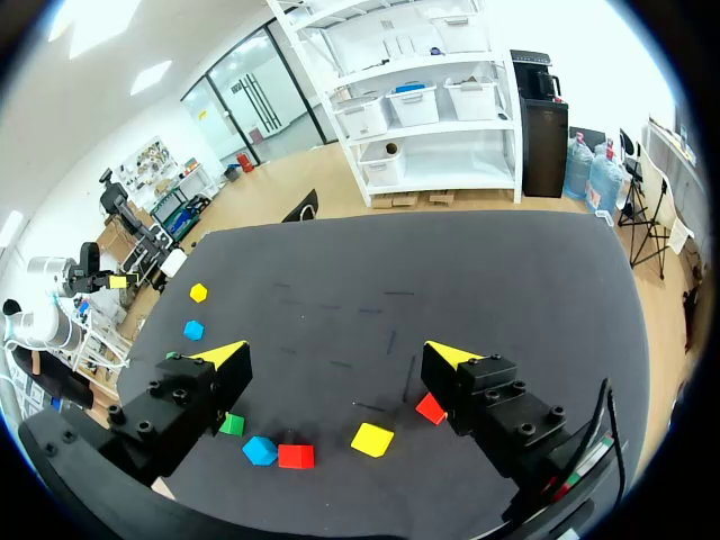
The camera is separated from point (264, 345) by 35.2 centimeters.
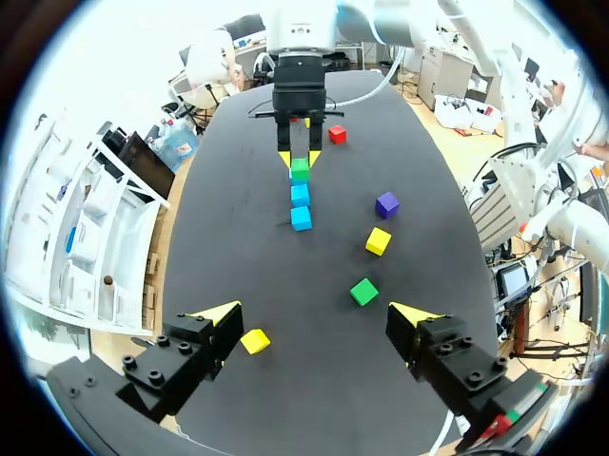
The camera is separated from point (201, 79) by 130.9 centimeters.
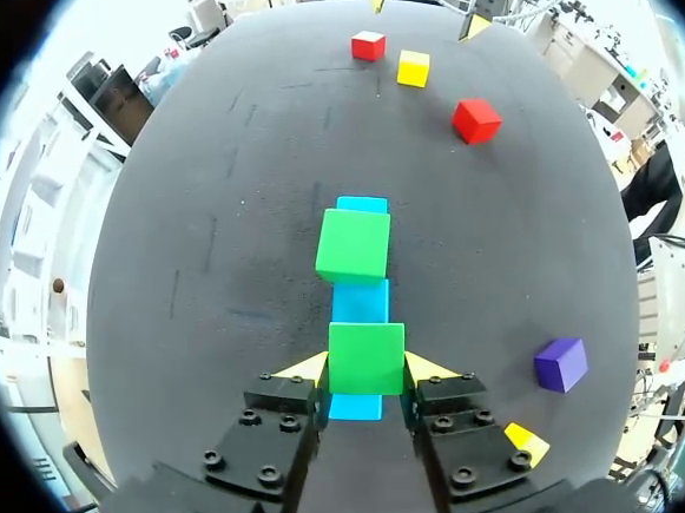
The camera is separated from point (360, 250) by 10.7 centimeters.
